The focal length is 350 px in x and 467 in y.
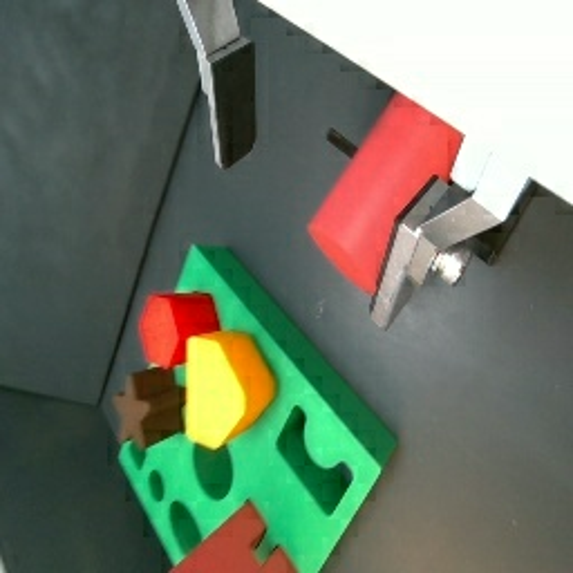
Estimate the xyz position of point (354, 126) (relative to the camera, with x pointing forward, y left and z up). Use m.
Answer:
(0.310, -0.066, 0.108)

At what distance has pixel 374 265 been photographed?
0.644 feet

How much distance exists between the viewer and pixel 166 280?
0.443 metres

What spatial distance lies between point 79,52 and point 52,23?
0.028m

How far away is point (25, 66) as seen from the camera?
0.362 metres

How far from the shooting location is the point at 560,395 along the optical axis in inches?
9.31

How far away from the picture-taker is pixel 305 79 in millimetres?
334

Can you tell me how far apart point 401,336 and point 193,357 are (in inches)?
6.75

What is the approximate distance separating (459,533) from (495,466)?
5.1 cm

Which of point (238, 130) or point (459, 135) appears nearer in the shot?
point (238, 130)

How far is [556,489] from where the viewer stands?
239mm

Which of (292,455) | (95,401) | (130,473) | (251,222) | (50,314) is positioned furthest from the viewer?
(95,401)

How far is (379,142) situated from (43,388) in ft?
1.707

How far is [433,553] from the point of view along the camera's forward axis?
281mm

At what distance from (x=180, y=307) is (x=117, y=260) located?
0.664ft

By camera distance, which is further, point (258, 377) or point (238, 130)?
point (258, 377)

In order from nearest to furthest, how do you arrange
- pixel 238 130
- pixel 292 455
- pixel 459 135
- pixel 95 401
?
pixel 238 130, pixel 459 135, pixel 292 455, pixel 95 401

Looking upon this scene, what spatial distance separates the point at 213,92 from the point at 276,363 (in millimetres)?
186

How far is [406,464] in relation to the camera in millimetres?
292

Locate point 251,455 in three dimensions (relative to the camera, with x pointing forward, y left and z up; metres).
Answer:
(0.314, 0.025, -0.112)

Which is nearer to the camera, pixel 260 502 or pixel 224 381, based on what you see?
pixel 224 381

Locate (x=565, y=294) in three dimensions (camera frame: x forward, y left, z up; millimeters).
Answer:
(234, -193, -3)

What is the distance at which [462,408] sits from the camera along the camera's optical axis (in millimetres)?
269
